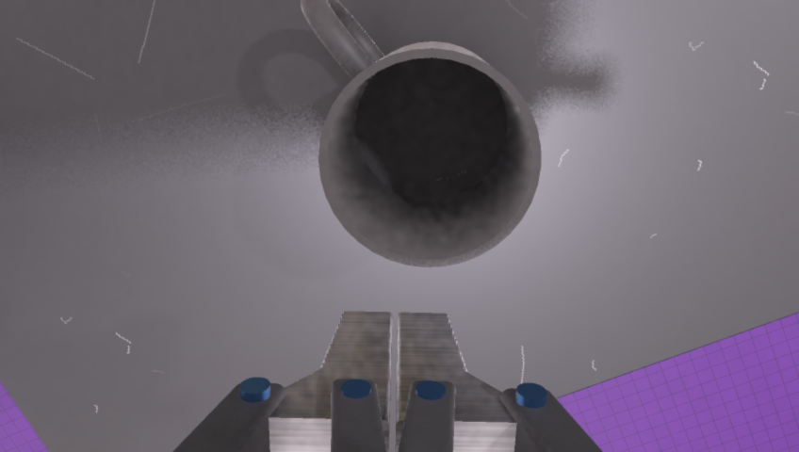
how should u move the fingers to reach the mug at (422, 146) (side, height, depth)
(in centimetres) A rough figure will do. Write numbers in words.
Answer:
right by one centimetre, up by zero centimetres, forward by nineteen centimetres
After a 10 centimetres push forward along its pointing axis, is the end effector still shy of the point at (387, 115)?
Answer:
yes
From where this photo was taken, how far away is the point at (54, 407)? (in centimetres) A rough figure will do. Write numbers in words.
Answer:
thirty-seven centimetres
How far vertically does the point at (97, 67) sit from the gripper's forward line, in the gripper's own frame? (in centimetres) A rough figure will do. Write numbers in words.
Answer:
up by four centimetres
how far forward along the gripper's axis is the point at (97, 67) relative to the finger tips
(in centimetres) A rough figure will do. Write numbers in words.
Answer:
twenty centimetres
